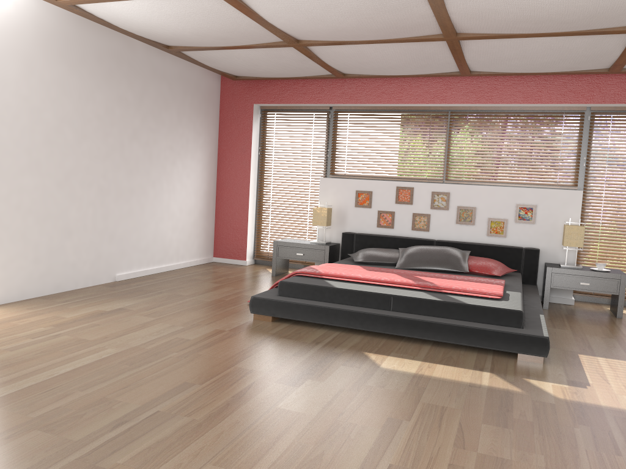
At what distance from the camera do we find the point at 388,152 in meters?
6.58

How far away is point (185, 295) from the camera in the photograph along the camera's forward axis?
507cm

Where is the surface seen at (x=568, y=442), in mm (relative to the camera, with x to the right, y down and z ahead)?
(1143, 930, 2421)

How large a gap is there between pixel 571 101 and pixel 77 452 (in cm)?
557

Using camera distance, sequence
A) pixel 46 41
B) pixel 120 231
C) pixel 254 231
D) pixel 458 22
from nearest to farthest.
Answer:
pixel 458 22 < pixel 46 41 < pixel 120 231 < pixel 254 231

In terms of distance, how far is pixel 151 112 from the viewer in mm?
5866

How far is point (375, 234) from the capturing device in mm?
6251

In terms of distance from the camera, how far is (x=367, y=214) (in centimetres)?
643

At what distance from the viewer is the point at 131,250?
5744 millimetres

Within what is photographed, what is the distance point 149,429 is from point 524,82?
5.23 m

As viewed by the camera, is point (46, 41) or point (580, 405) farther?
point (46, 41)

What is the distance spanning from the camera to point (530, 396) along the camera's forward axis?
9.71 ft

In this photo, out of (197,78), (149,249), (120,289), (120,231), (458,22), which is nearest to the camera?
(458,22)

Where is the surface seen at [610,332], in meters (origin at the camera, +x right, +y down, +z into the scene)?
(2.50, 0.83, 4.56)

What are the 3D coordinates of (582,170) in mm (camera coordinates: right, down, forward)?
(2917, -699, 5872)

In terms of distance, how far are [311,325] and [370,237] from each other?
2.22 meters

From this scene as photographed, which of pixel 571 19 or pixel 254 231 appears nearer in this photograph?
pixel 571 19

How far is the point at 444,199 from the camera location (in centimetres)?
610

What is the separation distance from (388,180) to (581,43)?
2.72m

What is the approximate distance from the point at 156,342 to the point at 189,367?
1.79ft

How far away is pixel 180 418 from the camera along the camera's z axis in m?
2.44

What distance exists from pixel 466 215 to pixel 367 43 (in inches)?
90.7
